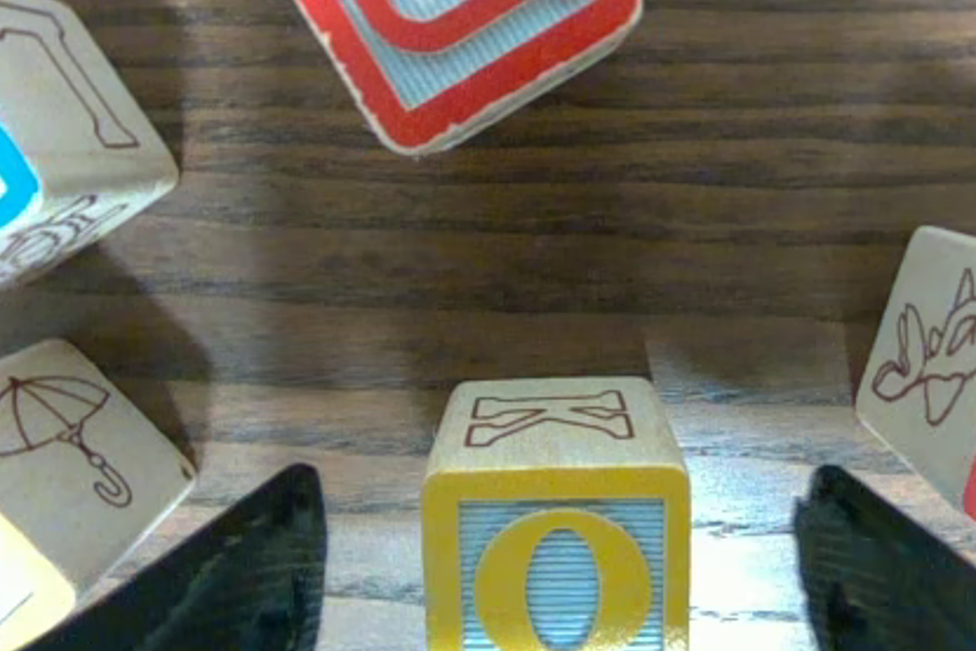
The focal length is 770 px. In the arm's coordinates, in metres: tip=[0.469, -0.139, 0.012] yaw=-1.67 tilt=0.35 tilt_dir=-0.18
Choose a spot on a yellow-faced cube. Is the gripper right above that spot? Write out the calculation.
Yellow-faced cube: at (558, 487)
Going straight down, the gripper lands at: (548, 510)
Offset right in the image ≈ 0.001 m
Offset up in the image ≈ 0.008 m
Image right, in the arm's axes = (cos(yaw), sin(yaw)) = (cos(-1.67), sin(-1.67)) = (-0.099, -0.995)
Image up, in the arm's axes = (-sin(yaw), cos(yaw)) = (0.995, -0.099)
Move = offset right × image right + offset up × image up = 0.001 × (-0.099, -0.995) + 0.008 × (0.995, -0.099) = (0.008, -0.002) m
Goal = tip + move = (0.469, -0.139) + (0.008, -0.002) = (0.477, -0.141) m
Length of the move = √(0.008² + (-0.002)²) = 0.008 m
Lined up (within 0.02 m)? 0.008 < 0.02, so yes
